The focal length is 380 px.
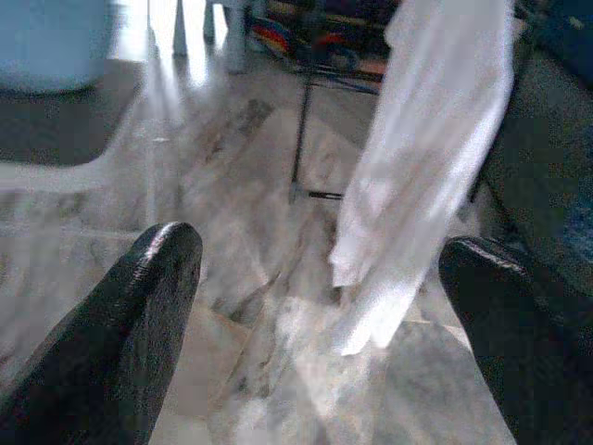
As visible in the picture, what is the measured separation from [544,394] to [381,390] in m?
0.803

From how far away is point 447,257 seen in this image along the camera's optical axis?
100mm

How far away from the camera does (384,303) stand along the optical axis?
0.550 meters

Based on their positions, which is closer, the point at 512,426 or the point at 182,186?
the point at 512,426

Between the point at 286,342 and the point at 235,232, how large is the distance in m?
0.324

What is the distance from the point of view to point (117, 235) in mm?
912

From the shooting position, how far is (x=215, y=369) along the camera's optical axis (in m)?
0.767

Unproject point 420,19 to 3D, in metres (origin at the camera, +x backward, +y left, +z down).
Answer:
(-0.446, -0.143, -0.240)

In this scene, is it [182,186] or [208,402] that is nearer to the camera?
[208,402]

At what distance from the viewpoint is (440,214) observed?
45.8 cm

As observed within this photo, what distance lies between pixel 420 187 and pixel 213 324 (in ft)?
1.831

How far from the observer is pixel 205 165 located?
1.148 m

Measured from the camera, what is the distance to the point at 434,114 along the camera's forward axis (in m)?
0.448

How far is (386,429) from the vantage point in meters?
0.738

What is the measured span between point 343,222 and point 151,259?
22.92 inches

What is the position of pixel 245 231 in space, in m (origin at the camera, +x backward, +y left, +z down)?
(-1.007, 0.145, 0.026)

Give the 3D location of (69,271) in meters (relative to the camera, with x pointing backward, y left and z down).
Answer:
(-0.854, 0.524, 0.113)

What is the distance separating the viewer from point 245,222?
102.9cm

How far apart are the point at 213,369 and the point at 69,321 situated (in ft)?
2.533

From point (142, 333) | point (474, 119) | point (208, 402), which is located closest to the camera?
point (142, 333)

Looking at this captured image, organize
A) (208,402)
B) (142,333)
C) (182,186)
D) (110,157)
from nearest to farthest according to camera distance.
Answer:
(142,333)
(110,157)
(208,402)
(182,186)

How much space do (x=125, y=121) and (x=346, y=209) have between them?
391 millimetres
